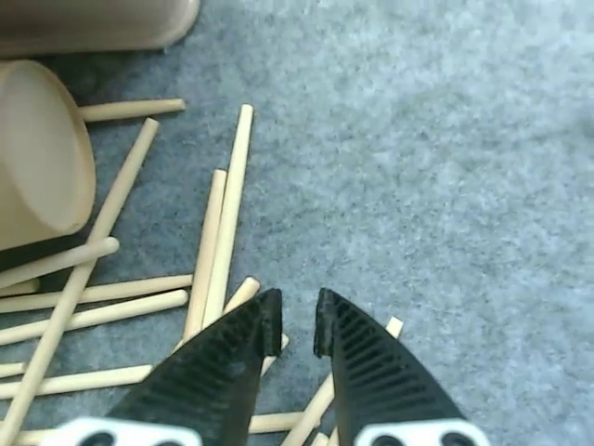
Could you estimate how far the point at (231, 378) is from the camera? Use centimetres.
9.0 cm
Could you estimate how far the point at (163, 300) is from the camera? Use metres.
0.148 m
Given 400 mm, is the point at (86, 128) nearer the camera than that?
yep
